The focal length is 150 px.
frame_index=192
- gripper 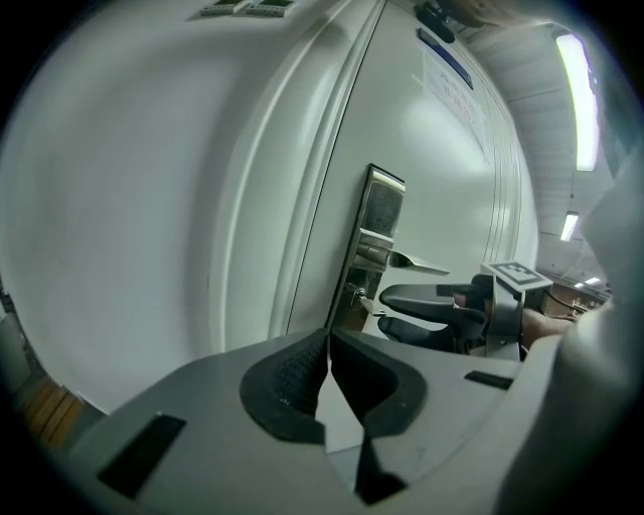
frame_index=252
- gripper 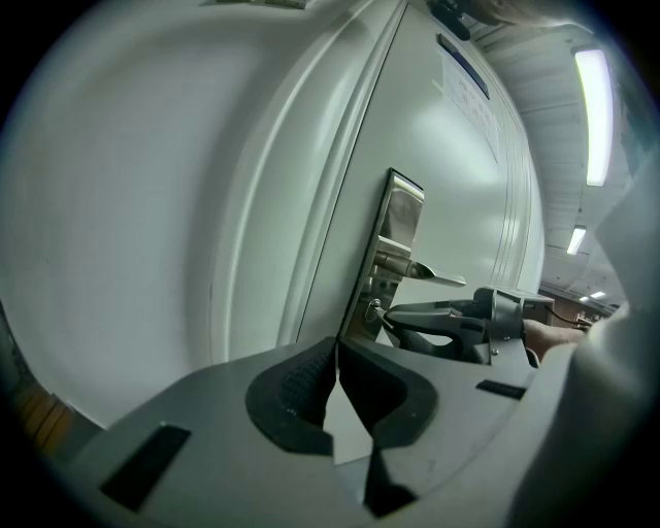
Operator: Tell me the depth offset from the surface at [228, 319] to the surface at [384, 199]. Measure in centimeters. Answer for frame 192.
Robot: ~4.0 cm
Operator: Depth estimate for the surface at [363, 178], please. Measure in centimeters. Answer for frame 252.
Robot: ~18.8 cm
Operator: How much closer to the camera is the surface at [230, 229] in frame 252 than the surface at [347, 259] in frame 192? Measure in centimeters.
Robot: 8.4 cm
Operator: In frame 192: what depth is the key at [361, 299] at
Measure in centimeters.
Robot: ~23.0 cm
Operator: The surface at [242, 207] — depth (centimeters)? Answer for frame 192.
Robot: ~15.0 cm
